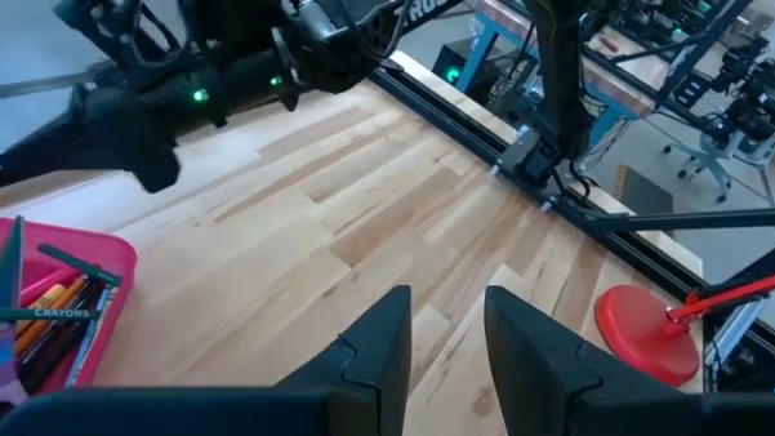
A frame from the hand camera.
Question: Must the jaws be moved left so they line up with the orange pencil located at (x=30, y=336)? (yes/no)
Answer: yes

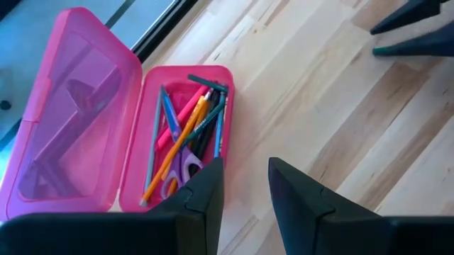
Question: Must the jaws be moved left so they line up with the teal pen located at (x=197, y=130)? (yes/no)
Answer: yes

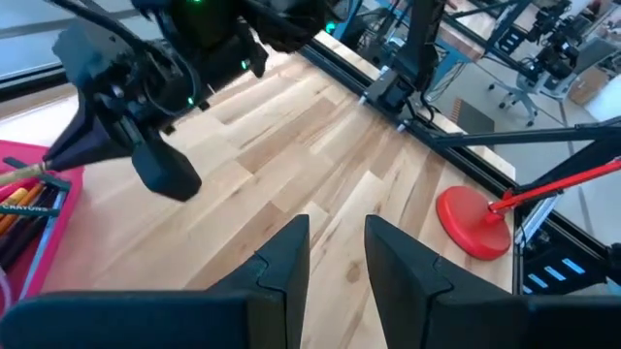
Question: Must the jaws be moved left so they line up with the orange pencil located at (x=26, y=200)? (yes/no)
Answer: yes

